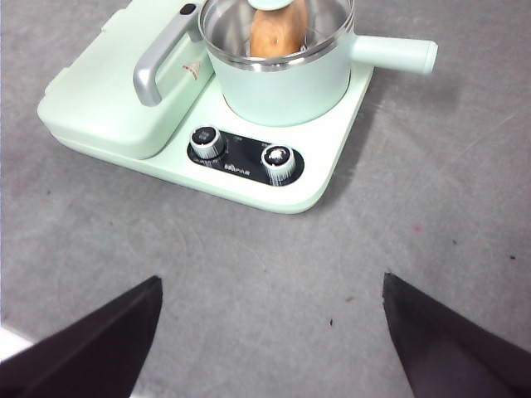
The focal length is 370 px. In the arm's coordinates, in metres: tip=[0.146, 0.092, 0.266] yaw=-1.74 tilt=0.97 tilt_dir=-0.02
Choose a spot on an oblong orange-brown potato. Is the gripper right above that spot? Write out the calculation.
Oblong orange-brown potato: pixel (275, 33)
Spot straight below the gripper: (329, 388)
Gap right in the picture ≈ -0.020 m
Gap up in the picture ≈ 0.306 m
Picture right, in the arm's axes = (cos(yaw), sin(yaw)) = (cos(-1.74), sin(-1.74)) = (-0.168, -0.986)
Picture up, in the arm's axes = (-sin(yaw), cos(yaw)) = (0.986, -0.168)
Move = gap right * picture right + gap up * picture up = -0.020 * (-0.168, -0.986) + 0.306 * (0.986, -0.168) = (0.305, -0.032) m
Goal = tip + move = (0.146, 0.092) + (0.305, -0.032) = (0.451, 0.060) m
Distance to move = sqrt(0.305^2 + (-0.032)^2) = 0.307 m
Lined up (within 0.02 m)? 0.307 >= 0.02, so no
